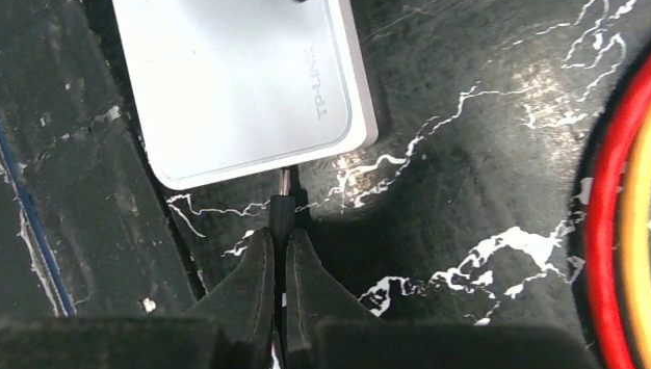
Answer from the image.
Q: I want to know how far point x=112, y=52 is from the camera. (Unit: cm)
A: ~16.5 centimeters
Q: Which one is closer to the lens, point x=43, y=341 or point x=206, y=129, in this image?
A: point x=43, y=341
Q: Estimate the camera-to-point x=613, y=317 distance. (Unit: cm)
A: ~12.1 centimeters
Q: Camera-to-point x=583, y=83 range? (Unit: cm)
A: ~12.7 centimeters
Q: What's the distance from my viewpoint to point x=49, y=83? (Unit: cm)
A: ~17.7 centimeters
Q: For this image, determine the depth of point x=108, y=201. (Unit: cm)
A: ~17.5 centimeters
